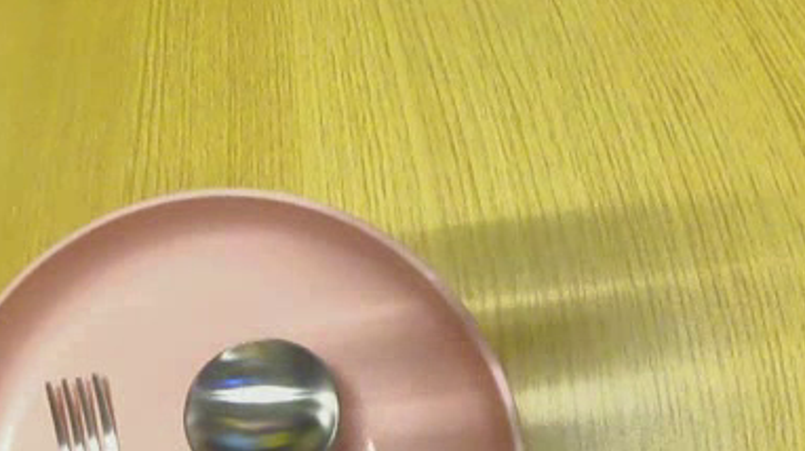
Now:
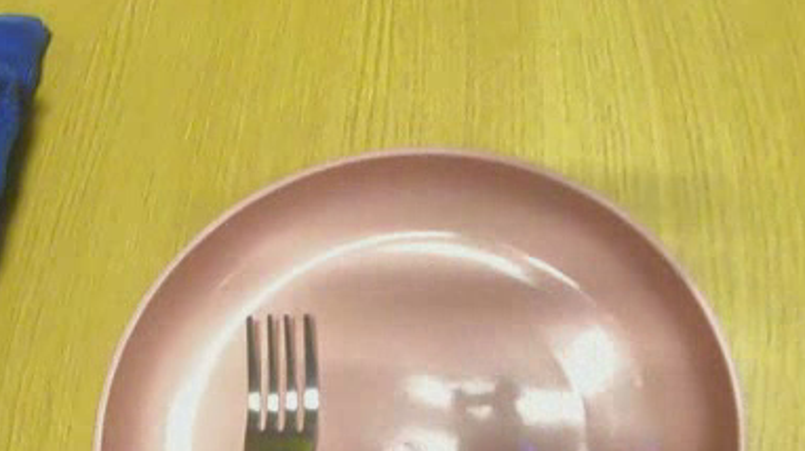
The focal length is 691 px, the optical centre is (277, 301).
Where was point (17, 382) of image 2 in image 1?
out of view
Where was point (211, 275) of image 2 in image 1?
[8, 348]
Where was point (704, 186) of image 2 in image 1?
[470, 174]
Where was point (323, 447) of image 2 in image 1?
out of view
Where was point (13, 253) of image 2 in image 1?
out of view
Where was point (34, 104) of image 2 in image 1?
out of view
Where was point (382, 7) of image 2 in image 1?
[153, 72]
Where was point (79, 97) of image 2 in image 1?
out of view
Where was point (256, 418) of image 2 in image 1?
out of view
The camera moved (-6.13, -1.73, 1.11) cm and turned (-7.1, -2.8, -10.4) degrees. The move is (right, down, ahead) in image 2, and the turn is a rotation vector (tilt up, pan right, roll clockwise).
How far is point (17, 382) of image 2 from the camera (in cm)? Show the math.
Match in image 1: out of view, so can't triangulate
Estimated depth: about 26.2 cm
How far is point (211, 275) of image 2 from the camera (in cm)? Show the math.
Match in image 1: (8, 348)
Lens distortion: too large to triangulate
Estimated depth: about 22.2 cm
